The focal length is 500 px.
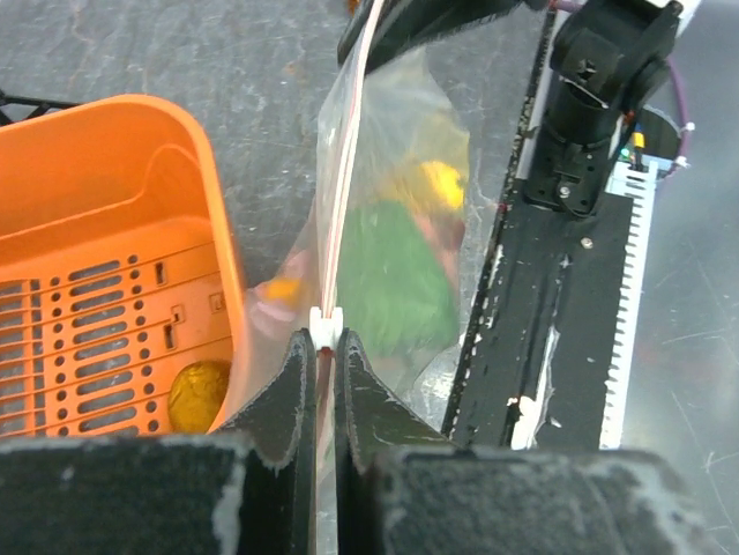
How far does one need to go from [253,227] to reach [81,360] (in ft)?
0.649

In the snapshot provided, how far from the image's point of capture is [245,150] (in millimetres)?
528

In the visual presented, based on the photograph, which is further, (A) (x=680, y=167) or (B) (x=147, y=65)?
(B) (x=147, y=65)

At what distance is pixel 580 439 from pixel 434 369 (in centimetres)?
12.5

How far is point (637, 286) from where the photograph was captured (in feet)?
1.501

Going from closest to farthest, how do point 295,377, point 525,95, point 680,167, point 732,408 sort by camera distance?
point 295,377 < point 732,408 < point 680,167 < point 525,95

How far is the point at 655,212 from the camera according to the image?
0.487m

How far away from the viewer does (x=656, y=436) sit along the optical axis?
0.407 metres

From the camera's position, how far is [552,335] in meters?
0.440

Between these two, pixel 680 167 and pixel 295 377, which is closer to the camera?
pixel 295 377

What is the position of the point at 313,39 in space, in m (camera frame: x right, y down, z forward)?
(-0.068, -0.284, 0.591)

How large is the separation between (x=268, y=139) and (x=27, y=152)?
9.36 inches

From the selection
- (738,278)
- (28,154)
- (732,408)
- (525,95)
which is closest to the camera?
(28,154)

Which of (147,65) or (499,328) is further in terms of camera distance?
(147,65)

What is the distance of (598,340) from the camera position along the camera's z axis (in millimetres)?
438

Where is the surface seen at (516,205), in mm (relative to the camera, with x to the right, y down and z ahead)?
(141, -70, 493)

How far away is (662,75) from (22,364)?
1.927 feet

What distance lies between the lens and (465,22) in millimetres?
213

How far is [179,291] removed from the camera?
442 mm

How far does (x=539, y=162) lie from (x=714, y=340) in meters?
0.216

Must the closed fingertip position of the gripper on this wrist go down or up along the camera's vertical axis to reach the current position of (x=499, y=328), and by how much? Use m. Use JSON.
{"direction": "down", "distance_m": 0.026}

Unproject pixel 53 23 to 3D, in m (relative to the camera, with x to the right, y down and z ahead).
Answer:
(-0.412, -0.331, 0.618)

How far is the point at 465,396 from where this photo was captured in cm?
42.3

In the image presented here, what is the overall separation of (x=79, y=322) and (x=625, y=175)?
1.767ft

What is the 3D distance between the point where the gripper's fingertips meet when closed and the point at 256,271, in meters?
0.338

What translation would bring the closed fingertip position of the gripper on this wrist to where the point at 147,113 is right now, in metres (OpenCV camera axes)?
(-0.148, -0.137, 0.199)

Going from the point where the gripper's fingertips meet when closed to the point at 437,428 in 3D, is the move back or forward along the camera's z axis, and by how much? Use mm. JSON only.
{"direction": "forward", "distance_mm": 265}
